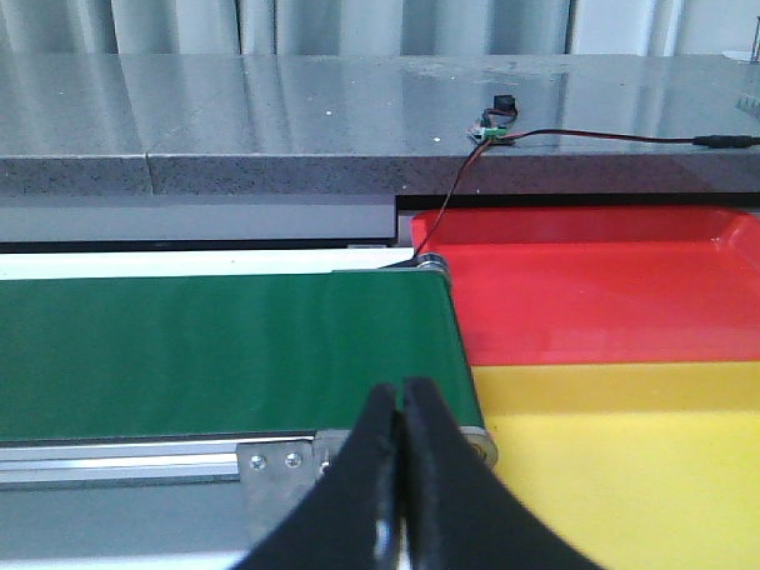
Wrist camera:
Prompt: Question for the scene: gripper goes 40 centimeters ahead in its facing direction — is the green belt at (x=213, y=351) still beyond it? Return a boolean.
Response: False

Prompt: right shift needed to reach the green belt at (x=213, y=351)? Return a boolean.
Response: False

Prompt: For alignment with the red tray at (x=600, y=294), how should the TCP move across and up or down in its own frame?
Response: Right by 16.7 centimeters, down by 13.7 centimeters.

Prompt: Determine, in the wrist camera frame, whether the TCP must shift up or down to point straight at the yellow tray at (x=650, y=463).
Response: Down.

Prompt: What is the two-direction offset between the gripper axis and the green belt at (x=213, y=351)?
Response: Left by 10.1 centimeters, down by 8.8 centimeters.

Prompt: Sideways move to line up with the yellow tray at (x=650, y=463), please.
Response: Right by 13.8 centimeters.

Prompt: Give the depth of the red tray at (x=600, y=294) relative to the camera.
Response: 52.1 centimeters.

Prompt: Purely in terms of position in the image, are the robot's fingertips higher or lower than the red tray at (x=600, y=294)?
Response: Lower.

